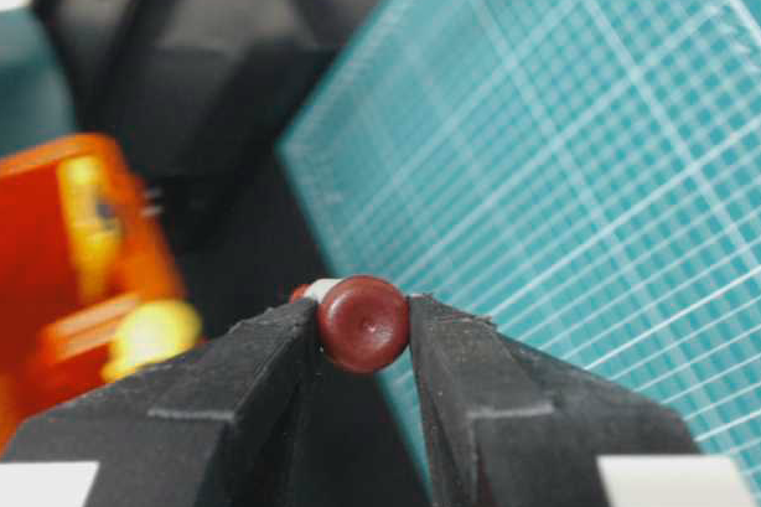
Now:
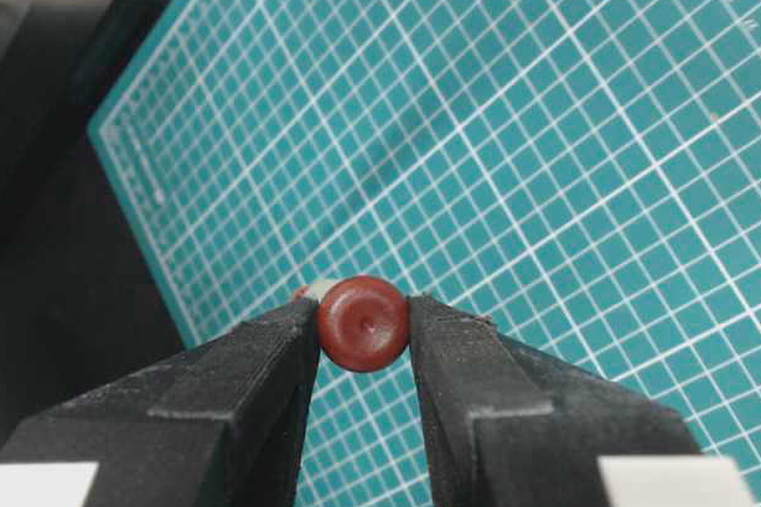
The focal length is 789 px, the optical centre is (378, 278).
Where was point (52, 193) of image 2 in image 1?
[247, 196]
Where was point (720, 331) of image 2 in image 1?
[739, 283]
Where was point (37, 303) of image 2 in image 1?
[235, 281]
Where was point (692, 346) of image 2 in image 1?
[720, 295]
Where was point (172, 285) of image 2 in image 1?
[342, 264]
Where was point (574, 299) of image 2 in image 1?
[638, 264]
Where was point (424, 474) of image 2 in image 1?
hidden
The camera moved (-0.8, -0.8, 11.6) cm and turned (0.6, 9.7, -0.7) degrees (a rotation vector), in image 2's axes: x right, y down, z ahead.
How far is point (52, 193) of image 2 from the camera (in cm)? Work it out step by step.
Same point in image 1: (247, 196)
Lens distortion: small
With the camera's turn undone = (247, 196) rotated by (-0.6, -9.7, 0.7) degrees = (106, 198)
Disparity in x = 106 - 52 = 54 px
Pixels from centre = 106 - 378 = -272 px
Depth = (focal length · move right - pixels from centre · move ahead) / disparity = (789 · (-0.8) - (-272) · 11.6) / 54 = (-631.2 - (-3155.2)) / 54 = 2524 / 54 = 46.7 cm
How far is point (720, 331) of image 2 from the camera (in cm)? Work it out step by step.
Same point in image 1: (739, 283)
Lens distortion: small
With the camera's turn undone = (739, 283) rotated by (-0.6, -9.7, 0.7) degrees = (588, 294)
Disparity in x = 588 - 720 = -132 px
Pixels from centre = 588 - 378 = 210 px
Depth = (focal length · move right - pixels from centre · move ahead) / disparity = (789 · (-0.8) - 210 · 11.6) / (-132) = (-631.2 - 2436) / (-132) = -3067.2 / (-132) = 23.2 cm
